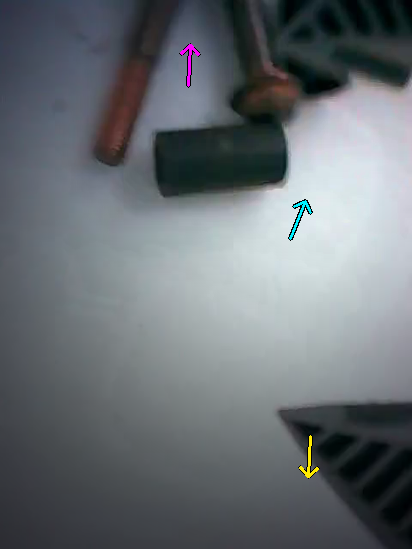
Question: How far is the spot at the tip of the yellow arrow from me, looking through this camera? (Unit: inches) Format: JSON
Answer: {"value_in": 9.0}

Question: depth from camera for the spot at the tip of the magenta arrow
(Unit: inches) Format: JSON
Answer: {"value_in": 9.2}

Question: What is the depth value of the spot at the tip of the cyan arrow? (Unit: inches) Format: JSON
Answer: {"value_in": 8.8}

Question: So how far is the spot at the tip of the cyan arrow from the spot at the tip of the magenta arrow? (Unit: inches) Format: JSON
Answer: {"value_in": 4.6}

